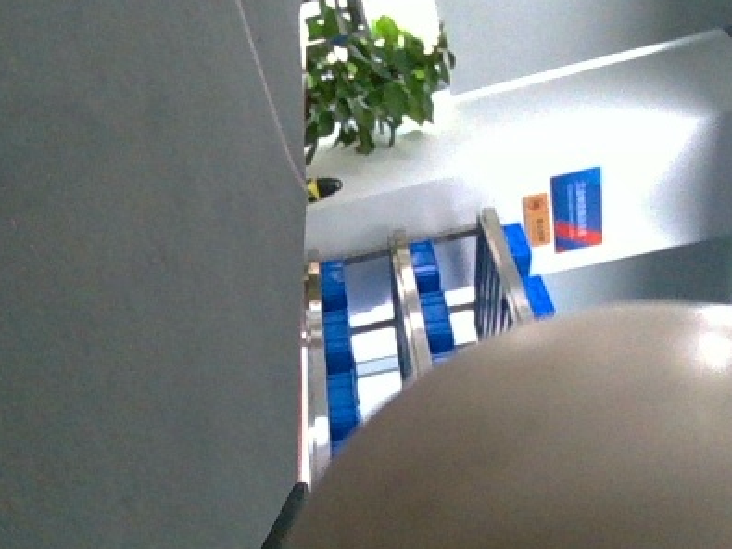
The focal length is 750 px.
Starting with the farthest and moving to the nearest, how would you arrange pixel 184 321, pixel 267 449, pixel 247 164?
pixel 247 164 > pixel 267 449 > pixel 184 321

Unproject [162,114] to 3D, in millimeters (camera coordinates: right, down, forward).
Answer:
(-176, -138, 644)

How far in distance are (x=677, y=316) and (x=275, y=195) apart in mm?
1002

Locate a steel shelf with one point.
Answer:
(401, 331)

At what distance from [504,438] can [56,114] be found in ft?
1.372

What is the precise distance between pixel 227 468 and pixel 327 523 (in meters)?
0.542

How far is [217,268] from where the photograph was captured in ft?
2.315

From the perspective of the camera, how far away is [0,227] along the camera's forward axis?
338 millimetres

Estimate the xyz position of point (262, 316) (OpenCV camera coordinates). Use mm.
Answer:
(-119, 48, 847)

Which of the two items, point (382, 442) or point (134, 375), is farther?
point (134, 375)

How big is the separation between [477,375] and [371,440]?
0.047 feet

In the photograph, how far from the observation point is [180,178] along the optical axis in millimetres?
652

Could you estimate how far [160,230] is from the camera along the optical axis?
1.868ft

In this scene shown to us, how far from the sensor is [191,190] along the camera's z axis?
678 millimetres

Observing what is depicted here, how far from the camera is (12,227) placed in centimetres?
34.8

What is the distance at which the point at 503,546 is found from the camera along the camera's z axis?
0.069 meters

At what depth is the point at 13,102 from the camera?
1.247 feet
